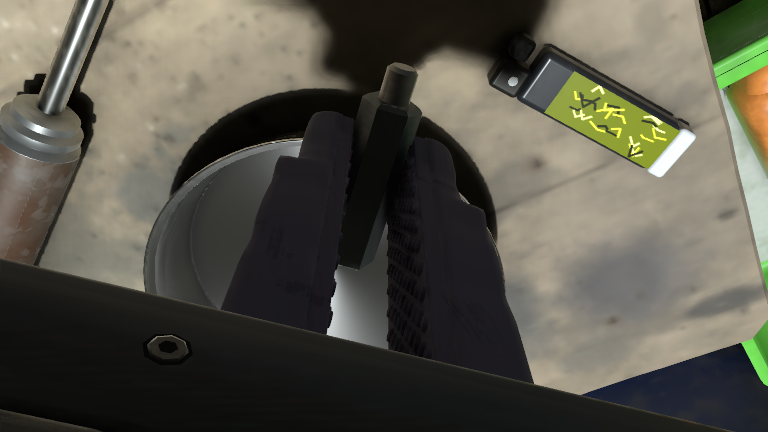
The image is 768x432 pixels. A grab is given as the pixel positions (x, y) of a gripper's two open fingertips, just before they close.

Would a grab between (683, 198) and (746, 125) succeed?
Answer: No

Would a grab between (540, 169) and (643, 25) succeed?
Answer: Yes

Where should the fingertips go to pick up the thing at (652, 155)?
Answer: [[556, 146], [627, 53]]

